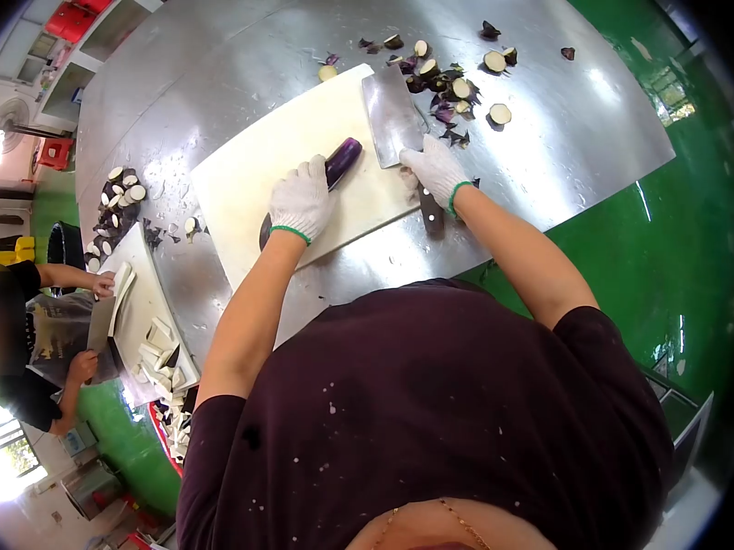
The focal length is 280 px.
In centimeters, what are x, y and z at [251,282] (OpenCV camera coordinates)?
(-14.3, 0.8, 32.8)

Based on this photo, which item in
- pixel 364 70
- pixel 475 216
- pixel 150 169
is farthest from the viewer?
pixel 150 169

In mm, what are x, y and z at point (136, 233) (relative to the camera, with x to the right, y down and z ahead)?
(-589, -115, 542)

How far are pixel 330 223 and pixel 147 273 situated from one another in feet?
1.64

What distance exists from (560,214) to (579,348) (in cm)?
37.3

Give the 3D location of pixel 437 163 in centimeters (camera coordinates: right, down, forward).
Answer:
(9.8, -15.3, 35.8)

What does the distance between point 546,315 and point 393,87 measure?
17.07 inches

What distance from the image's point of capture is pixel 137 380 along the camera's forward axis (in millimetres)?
546

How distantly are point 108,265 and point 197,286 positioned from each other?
1.271ft

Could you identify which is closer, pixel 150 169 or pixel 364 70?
pixel 364 70

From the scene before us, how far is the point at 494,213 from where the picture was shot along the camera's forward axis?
0.33m

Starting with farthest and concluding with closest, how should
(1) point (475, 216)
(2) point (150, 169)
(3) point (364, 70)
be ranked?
(2) point (150, 169), (3) point (364, 70), (1) point (475, 216)

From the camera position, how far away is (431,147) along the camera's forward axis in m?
0.38

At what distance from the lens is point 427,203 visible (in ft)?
1.34

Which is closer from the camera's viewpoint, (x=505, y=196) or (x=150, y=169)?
(x=505, y=196)

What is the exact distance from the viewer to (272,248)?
346 mm

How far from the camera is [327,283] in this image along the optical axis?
1.607 feet

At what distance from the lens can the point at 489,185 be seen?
0.44 m

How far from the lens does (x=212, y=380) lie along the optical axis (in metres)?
0.24

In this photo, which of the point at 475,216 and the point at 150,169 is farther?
the point at 150,169

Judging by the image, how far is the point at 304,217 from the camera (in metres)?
0.38

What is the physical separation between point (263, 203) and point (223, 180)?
0.12 meters

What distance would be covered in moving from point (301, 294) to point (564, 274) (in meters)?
0.41
